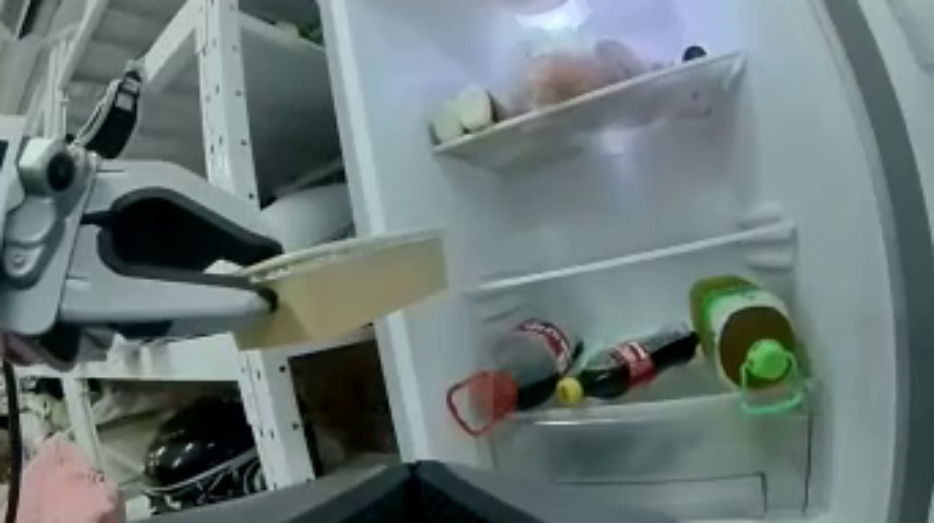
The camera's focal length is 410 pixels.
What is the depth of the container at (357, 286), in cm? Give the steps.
Physical size ≈ 5.2 cm
Edge pixels: (328, 244), (350, 340)
Size in the image = sqrt((350 - 328)^2 + (340 - 244)^2) = 98 px
Distance = focal length * physical size / size in the image = 410 * 5.2 / 98 = 21.8 cm
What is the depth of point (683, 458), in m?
0.395
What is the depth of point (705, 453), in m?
0.383
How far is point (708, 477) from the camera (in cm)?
37.9
